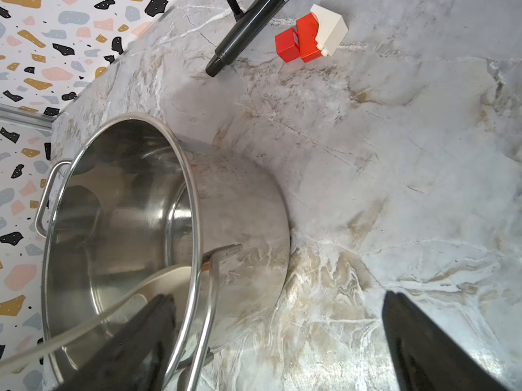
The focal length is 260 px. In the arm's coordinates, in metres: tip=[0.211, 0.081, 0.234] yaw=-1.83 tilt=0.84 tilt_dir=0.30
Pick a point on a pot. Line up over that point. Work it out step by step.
Pot: pixel (163, 200)
Going straight down, the gripper lands at: (387, 250)
Offset right in the picture ≈ -0.318 m
Offset up in the picture ≈ 0.054 m
Picture right, in the arm's axes = (cos(yaw), sin(yaw)) = (cos(-1.83), sin(-1.83)) = (-0.256, -0.967)
Picture up, in the arm's axes = (-sin(yaw), cos(yaw)) = (0.967, -0.256)
Move = offset right × picture right + offset up × picture up = -0.318 × (-0.256, -0.967) + 0.054 × (0.967, -0.256) = (0.134, 0.294) m
Target = tip + move = (0.211, 0.081) + (0.134, 0.294) = (0.345, 0.375) m
Length of the move = √(0.134² + 0.294²) = 0.323 m
Lined up already (within 0.02 m)? 0.323 ≥ 0.02, so no
